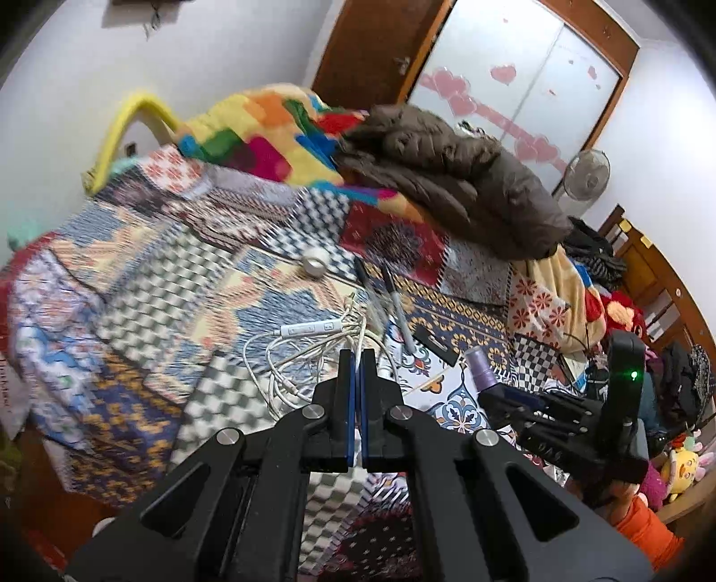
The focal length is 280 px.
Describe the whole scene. A bedroom is seen from a gripper held over a bed with a patchwork bedspread. A bundle of white cable and several small items lie on the bed, with a blanket and a dark puffy item heaped at the far side. Behind it are a wooden door and pale sliding panels decorated with hearts, and a second gripper is visible on the right.
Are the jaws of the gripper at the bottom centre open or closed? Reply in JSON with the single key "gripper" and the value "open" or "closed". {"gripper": "closed"}
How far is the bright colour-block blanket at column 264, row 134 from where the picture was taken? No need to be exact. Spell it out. five hundred forty-six millimetres
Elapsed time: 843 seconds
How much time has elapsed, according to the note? The elapsed time is 843 seconds.
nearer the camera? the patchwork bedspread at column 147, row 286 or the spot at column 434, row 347 the patchwork bedspread
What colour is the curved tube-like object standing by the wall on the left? Bright yellow
